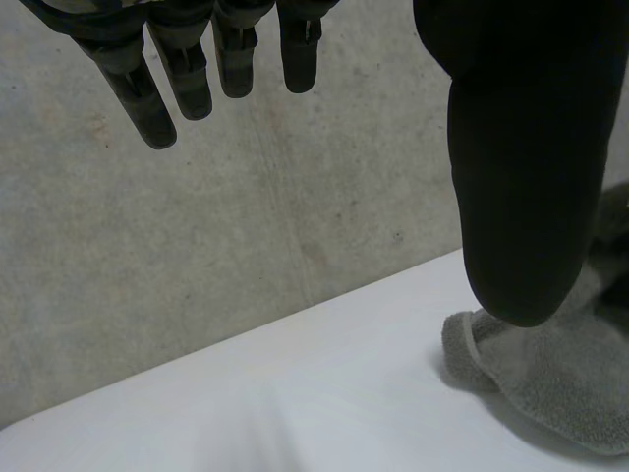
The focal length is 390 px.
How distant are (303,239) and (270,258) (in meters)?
0.07

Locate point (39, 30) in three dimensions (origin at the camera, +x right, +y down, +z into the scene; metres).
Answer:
(-0.395, -0.298, 0.548)

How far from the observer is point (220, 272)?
0.69 metres

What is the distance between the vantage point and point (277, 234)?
70.9 cm

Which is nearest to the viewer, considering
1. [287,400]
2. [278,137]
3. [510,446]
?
[510,446]

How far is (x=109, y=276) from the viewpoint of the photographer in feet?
2.07

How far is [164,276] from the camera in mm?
658

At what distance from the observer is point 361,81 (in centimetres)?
71.2

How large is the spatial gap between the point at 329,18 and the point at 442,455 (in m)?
0.68

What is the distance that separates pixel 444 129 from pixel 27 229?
762 mm

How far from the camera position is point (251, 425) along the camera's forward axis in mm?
465

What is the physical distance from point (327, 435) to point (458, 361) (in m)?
0.17

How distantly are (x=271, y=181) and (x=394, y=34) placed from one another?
360 millimetres

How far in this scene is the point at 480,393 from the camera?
0.42 meters

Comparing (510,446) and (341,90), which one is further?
(341,90)

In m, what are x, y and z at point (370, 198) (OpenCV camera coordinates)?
(0.107, -0.080, 0.756)

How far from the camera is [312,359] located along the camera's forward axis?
0.57 meters

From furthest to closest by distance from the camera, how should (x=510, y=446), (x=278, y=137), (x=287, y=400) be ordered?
(x=278, y=137) > (x=287, y=400) > (x=510, y=446)

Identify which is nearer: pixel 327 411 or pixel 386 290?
pixel 327 411

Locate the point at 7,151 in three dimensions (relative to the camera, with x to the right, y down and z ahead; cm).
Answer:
(-45.0, -12.8, 55.8)

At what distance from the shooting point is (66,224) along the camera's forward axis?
0.60 meters

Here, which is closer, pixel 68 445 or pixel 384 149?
pixel 68 445

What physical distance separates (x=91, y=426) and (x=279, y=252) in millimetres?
391
